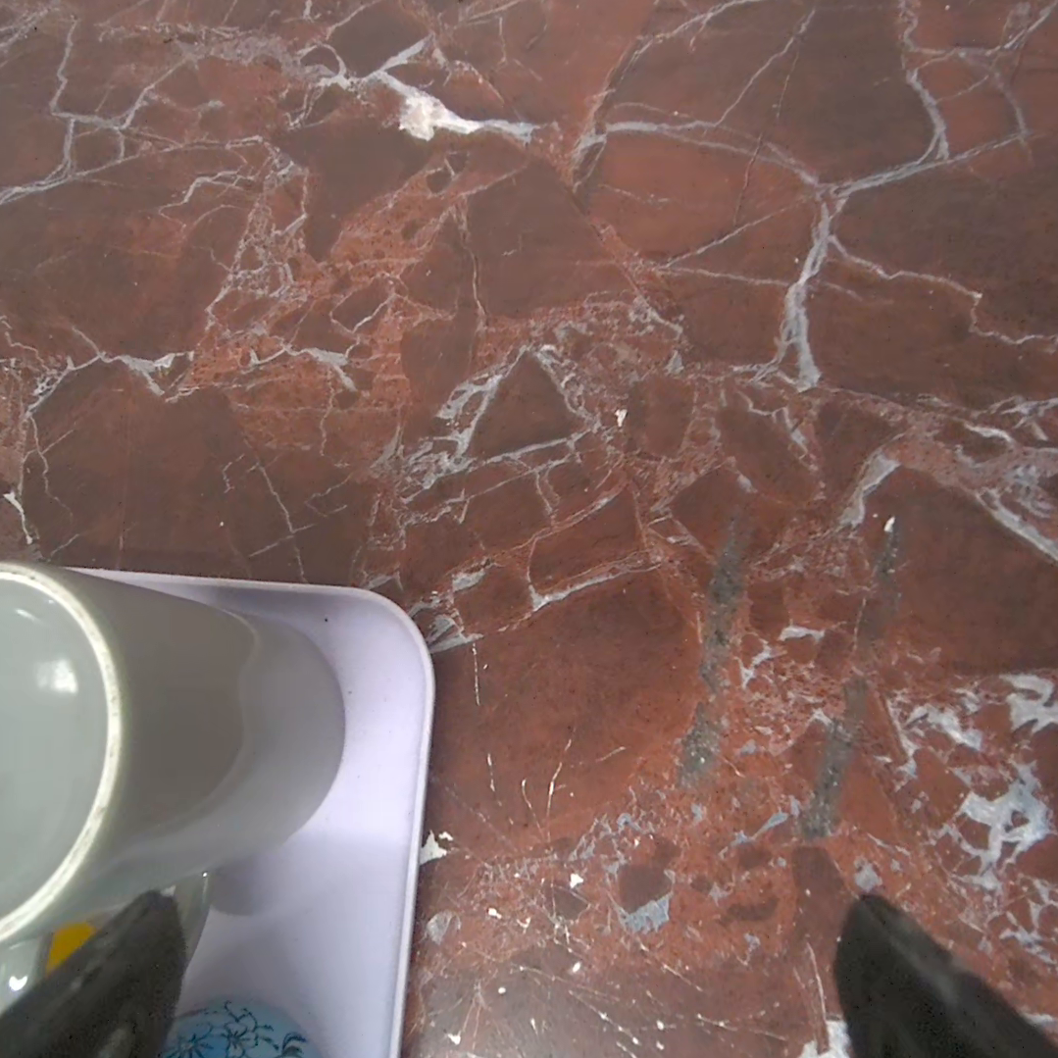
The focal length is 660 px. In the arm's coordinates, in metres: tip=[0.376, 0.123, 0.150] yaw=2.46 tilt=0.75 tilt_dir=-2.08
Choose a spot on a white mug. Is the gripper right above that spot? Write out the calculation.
White mug: at (75, 734)
Going straight down, the gripper lands at: (557, 816)
Gap right in the picture: about -0.090 m
Gap up in the picture: about 0.026 m
Picture right, in the arm's axes = (cos(yaw), sin(yaw)) = (cos(2.46), sin(2.46)) = (-0.777, 0.630)
Picture up, in the arm's axes = (-sin(yaw), cos(yaw)) = (-0.630, -0.777)
Move = gap right * picture right + gap up * picture up = -0.090 * (-0.777, 0.630) + 0.026 * (-0.630, -0.777) = (0.054, -0.077) m
Target = tip + move = (0.376, 0.123) + (0.054, -0.077) = (0.430, 0.046) m
Distance to move = sqrt(0.054^2 + (-0.077)^2) = 0.094 m
Lined up (within 0.02 m)? 0.094 >= 0.02, so no
